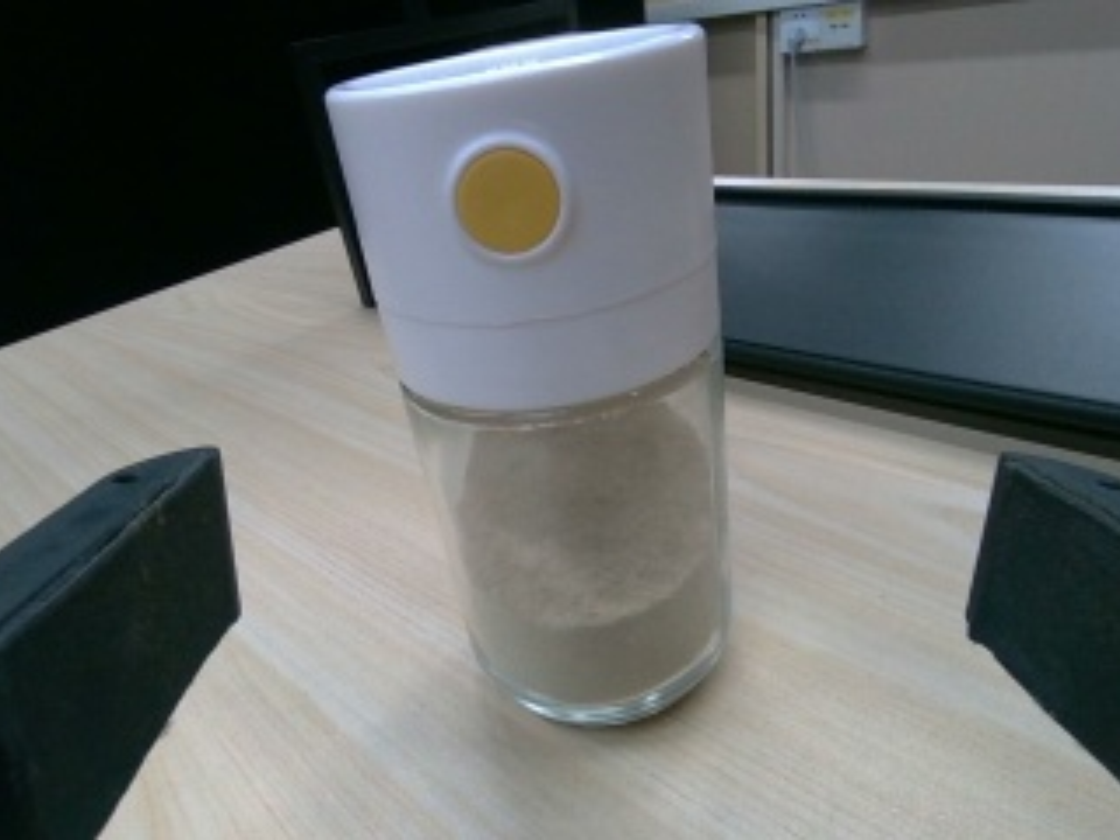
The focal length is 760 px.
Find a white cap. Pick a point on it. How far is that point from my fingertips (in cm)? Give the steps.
Where the fingertips would meet: pixel (587, 464), depth ≈ 11.2 cm
White cap: pixel (575, 278), depth ≈ 11.7 cm
Forward = object depth - fingertip depth = 11.7 - 11.2 = 0.5 cm
Right of the fingertips ≈ -0.1 cm
Down from the fingertips ≈ -2.8 cm
Straight-line distance = sqrt(forward^2 + right^2 + down^2) = sqrt(0.5^2 + (-0.1)^2 + (-2.8)^2) = 2.8 cm
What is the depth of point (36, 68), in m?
1.004
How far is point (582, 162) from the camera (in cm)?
10.9
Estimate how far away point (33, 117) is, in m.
1.012
